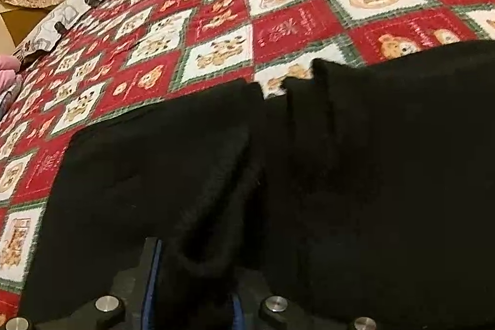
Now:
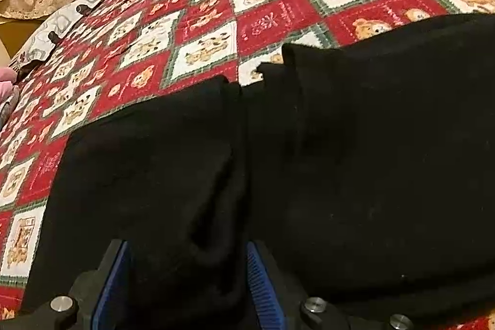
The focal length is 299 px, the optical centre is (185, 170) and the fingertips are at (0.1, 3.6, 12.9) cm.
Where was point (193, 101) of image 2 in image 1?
[208, 113]
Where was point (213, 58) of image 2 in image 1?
[226, 63]
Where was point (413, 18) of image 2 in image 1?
[442, 40]
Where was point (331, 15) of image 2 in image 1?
[354, 27]
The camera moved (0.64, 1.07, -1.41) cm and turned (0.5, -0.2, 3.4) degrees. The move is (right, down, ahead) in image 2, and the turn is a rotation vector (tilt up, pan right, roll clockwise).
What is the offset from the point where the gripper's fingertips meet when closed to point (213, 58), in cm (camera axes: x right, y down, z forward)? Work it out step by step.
Match in image 1: (226, 63)
Lens distortion: small
Corrected for the turn = (226, 63) rotated by (-0.5, 0.2, -3.4) degrees = (221, 64)
Shift in x = 221 - 213 = 8 px, too small to triangulate
Depth: about 27.4 cm
Right of the camera: about 2.6 cm
Down from the camera: about -10.7 cm
Offset = (right, down, depth) - fingertips = (2.6, -10.7, 27.4) - (0.1, 3.6, 12.9) = (2.5, -14.3, 14.5) cm
Would closing now pinch that exact spot? no
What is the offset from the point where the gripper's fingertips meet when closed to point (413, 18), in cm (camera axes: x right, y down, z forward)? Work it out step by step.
Match in image 1: (442, 40)
Lens distortion: too large to triangulate
Depth: about 14.3 cm
Right of the camera: about 16.0 cm
Down from the camera: about -10.6 cm
Offset = (right, down, depth) - fingertips = (16.0, -10.6, 14.3) - (0.1, 3.6, 12.9) = (15.9, -14.2, 1.4) cm
Would closing now pinch that exact spot? no
